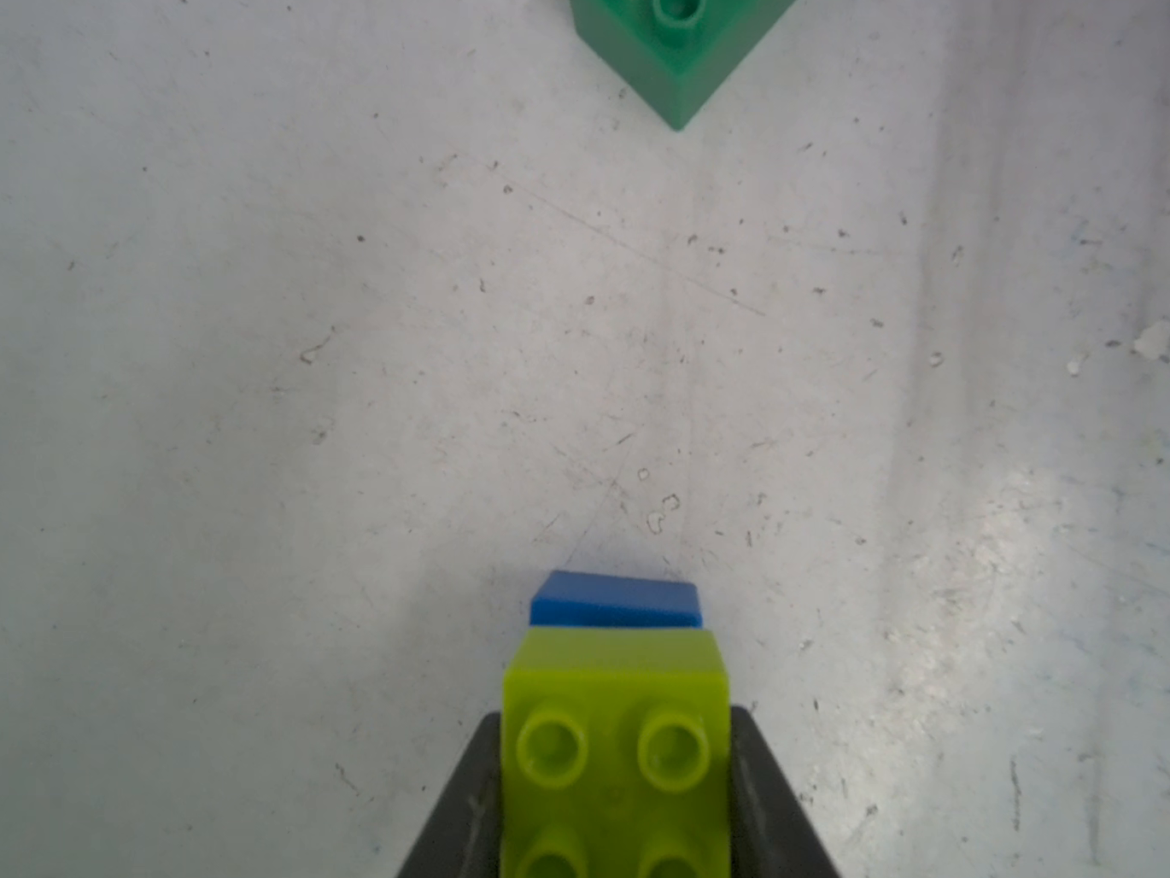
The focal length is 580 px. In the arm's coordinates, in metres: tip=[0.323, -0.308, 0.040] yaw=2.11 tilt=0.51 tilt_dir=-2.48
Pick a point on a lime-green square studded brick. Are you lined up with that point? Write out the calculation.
Lime-green square studded brick: at (613, 699)
Going straight down, the gripper lands at: (612, 733)
Gap right in the image ~ 0.002 m
Gap up in the image ~ 0.015 m
Image right, in the arm's axes = (cos(yaw), sin(yaw)) = (cos(2.11), sin(2.11)) = (-0.513, 0.858)
Image up, in the arm's axes = (-sin(yaw), cos(yaw)) = (-0.858, -0.513)
Move = gap right * image right + gap up * image up = 0.002 * (-0.513, 0.858) + 0.015 * (-0.858, -0.513) = (-0.014, -0.006) m
Goal = tip + move = (0.323, -0.308) + (-0.014, -0.006) = (0.309, -0.314) m
Length of the move = sqrt((-0.014)**2 + (-0.006)**2) = 0.015 m
Lined up (within 0.02 m)? 0.015 < 0.02, so yes
